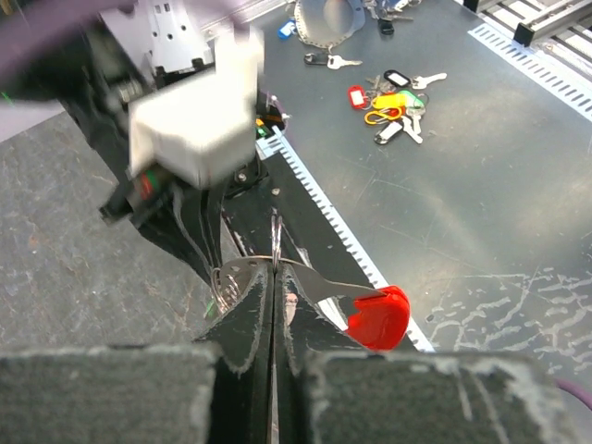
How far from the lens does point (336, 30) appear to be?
0.689m

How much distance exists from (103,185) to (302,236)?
1.081 feet

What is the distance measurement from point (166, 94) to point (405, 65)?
1.692ft

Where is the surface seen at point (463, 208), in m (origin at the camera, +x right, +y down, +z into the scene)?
(0.200, -0.016, 0.484)

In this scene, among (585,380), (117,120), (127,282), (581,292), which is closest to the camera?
(117,120)

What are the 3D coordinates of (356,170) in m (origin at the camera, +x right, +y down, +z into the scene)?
(0.080, -0.068, 0.537)

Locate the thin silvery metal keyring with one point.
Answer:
[277,242]

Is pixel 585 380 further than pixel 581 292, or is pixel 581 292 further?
pixel 581 292

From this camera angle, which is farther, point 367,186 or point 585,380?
point 367,186

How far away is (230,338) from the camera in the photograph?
8.3 centimetres

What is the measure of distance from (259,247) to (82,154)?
0.368 m

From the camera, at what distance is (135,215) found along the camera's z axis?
0.288 meters

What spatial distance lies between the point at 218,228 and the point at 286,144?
0.309 metres

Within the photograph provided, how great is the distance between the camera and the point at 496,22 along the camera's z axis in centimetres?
63.6

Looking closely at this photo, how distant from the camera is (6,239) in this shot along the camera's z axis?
22.84 inches

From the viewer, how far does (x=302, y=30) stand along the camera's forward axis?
0.701 meters

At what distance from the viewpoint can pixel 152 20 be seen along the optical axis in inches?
17.33

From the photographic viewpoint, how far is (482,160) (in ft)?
1.686
